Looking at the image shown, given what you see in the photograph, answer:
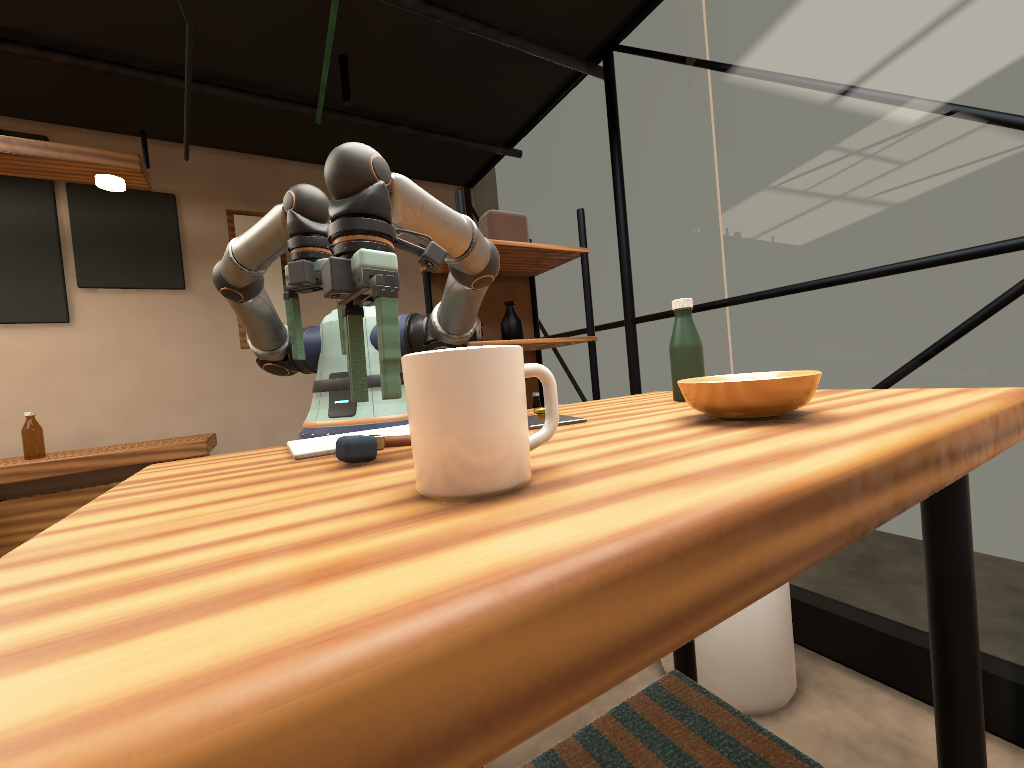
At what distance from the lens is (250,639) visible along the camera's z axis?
13.8 cm

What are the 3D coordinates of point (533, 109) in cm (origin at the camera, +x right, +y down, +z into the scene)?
(13.5, -173.0, 271.2)

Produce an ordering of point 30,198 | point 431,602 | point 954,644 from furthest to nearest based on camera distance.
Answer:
point 30,198
point 954,644
point 431,602

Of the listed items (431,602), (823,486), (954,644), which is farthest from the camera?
(954,644)

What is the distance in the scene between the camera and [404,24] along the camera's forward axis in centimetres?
198.0

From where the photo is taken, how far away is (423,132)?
273.7cm

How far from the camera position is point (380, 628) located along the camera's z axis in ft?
0.46

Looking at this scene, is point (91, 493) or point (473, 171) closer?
point (91, 493)

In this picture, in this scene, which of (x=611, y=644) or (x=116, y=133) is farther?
(x=116, y=133)

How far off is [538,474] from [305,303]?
3.19 m

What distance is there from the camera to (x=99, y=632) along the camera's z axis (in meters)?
0.15

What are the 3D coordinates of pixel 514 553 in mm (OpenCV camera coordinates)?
(1, 73, 186)

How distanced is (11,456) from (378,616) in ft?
11.33

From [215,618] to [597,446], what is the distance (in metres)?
0.32

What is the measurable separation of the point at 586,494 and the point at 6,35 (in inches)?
123.88

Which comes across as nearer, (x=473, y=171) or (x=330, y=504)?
(x=330, y=504)

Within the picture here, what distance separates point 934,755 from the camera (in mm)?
1169

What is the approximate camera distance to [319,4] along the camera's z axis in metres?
1.84

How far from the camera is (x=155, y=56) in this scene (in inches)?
80.07

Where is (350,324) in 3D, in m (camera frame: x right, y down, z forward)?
(-0.183, -0.067, 0.487)

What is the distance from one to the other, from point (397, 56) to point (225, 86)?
90.1 centimetres

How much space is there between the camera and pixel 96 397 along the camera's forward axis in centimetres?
250.3

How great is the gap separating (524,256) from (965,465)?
169.1 centimetres
